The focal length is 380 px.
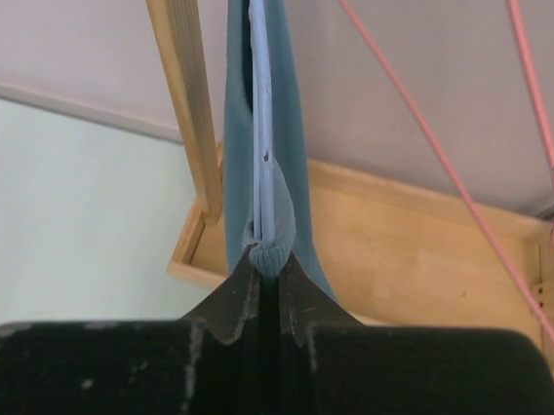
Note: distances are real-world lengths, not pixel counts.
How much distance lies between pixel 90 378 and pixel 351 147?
601 millimetres

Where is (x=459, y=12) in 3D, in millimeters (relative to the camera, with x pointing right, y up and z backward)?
(180, 192, -371)

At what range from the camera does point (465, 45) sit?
402 mm

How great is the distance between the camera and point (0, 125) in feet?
2.177

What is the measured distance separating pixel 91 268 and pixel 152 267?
0.092 m

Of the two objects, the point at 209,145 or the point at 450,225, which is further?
the point at 450,225

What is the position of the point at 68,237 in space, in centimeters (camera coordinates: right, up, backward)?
(-32.4, -4.6, -58.7)

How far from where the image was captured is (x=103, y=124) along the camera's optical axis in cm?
68.1

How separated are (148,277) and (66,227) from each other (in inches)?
6.22

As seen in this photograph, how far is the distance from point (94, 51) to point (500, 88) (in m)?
0.553

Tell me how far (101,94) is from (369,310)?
1.861 feet

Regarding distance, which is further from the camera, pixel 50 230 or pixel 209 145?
pixel 50 230

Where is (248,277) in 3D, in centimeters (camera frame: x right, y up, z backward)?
(-0.8, -1.9, -10.5)

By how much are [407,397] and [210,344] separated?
0.067ft

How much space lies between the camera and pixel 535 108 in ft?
1.462

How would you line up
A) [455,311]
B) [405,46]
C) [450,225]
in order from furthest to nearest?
[450,225], [455,311], [405,46]

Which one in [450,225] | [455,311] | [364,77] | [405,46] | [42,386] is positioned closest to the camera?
[42,386]

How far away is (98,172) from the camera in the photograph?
63.8cm

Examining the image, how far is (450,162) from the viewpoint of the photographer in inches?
22.81

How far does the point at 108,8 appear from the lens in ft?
1.572

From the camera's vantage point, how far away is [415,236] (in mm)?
623

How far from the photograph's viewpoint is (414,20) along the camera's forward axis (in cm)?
39.0
